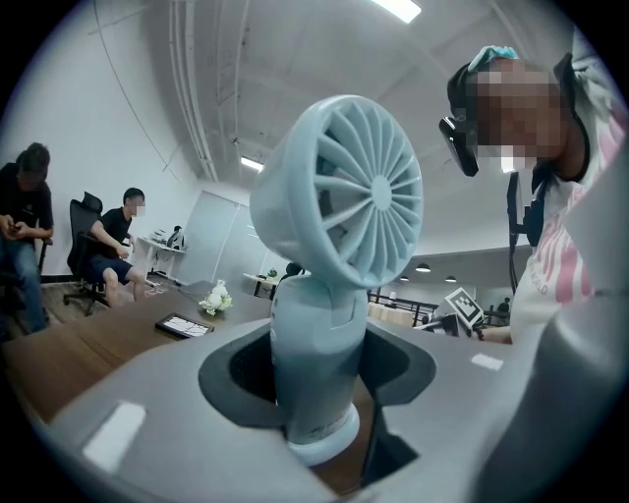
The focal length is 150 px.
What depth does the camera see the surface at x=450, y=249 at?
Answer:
264.0 centimeters
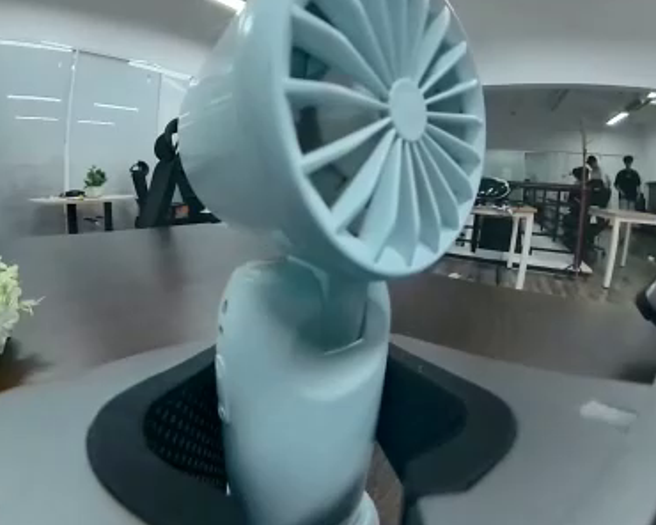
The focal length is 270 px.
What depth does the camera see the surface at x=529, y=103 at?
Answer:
404.2 centimeters
